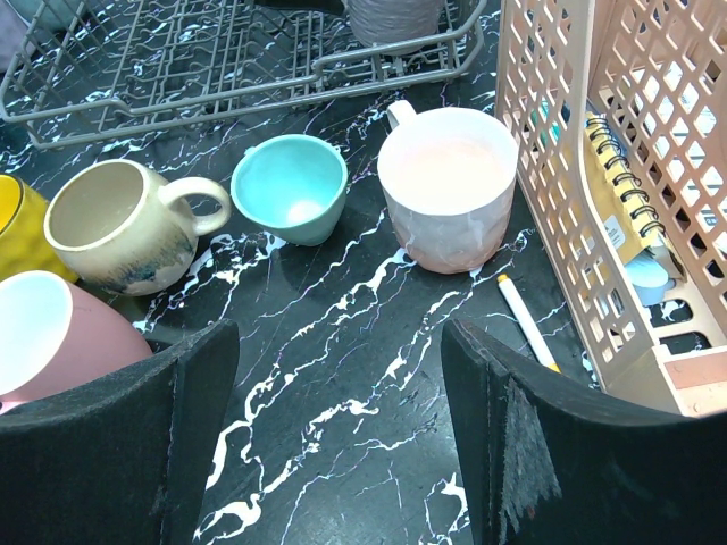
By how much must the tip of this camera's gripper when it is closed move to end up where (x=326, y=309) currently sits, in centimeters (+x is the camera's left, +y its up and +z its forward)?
(2.2, -0.9, 20.1)

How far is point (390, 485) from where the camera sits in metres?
0.284

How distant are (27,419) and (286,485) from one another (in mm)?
261

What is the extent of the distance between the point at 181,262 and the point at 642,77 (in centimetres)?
36.8

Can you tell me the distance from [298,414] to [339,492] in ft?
0.193

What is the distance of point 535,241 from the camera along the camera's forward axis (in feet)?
1.119

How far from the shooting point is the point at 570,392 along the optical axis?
8.4 cm

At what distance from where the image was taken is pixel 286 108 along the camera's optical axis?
0.467 meters

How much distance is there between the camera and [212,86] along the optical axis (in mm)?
503

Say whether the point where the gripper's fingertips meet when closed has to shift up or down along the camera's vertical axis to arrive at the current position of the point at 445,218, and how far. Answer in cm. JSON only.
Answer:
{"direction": "up", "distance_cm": 5.1}

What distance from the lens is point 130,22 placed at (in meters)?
0.614

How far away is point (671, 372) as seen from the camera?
0.227m

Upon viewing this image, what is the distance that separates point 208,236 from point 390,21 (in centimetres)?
25.3

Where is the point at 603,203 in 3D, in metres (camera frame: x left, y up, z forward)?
(-0.148, 0.045, 0.275)

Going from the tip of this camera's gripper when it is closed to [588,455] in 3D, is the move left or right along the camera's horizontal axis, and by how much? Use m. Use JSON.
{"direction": "right", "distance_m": 0.039}

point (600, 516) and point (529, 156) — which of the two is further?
point (529, 156)

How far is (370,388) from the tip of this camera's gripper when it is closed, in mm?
177

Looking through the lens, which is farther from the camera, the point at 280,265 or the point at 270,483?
the point at 280,265

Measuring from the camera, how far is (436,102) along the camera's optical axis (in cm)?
42.7

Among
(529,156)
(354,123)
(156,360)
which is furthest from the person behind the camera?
(354,123)

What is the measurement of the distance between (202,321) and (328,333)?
0.110m

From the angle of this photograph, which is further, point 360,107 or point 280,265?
point 360,107

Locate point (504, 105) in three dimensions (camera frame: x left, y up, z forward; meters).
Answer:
(-0.115, 0.141, 0.365)

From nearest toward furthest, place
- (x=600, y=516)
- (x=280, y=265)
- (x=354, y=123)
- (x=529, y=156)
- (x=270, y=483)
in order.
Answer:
(x=600, y=516) → (x=270, y=483) → (x=529, y=156) → (x=280, y=265) → (x=354, y=123)

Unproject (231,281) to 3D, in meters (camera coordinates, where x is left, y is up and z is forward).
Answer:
(0.114, -0.004, 0.381)

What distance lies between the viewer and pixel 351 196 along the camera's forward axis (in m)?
0.396

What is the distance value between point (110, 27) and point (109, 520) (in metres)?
0.738
